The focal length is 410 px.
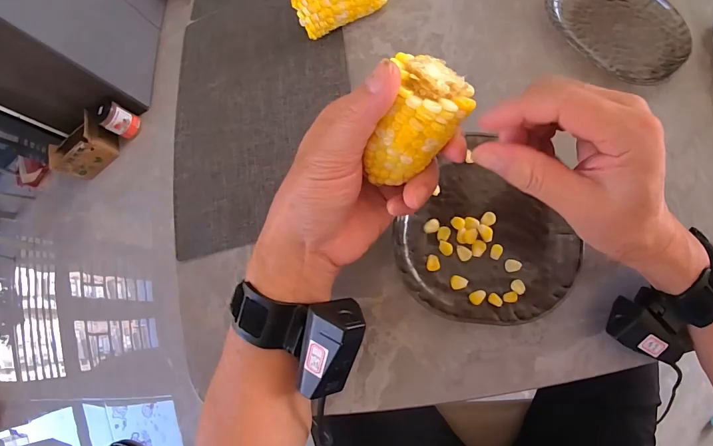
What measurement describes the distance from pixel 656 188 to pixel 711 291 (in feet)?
0.316

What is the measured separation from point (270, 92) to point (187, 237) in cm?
16.3

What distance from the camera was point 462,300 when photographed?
0.301 meters

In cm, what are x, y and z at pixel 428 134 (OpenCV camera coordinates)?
(3.7, -4.8, 21.3)

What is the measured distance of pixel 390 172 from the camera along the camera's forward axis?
0.237 meters

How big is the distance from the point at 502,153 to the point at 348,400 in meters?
0.233

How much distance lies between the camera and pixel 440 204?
32.4cm

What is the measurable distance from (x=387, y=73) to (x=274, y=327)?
0.561 ft

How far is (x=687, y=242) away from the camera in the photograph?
0.194m

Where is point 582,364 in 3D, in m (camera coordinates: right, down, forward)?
(0.176, 0.108, 0.271)

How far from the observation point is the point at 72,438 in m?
2.219

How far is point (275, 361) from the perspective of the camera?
0.271 m

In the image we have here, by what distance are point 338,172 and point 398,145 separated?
1.41 inches

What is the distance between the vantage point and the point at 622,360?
0.261 metres

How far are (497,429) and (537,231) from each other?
1.230 feet

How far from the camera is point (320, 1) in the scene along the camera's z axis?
1.126 feet

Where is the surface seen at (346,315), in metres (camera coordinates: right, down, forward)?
(-0.006, 0.055, 0.243)

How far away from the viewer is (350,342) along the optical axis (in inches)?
9.57
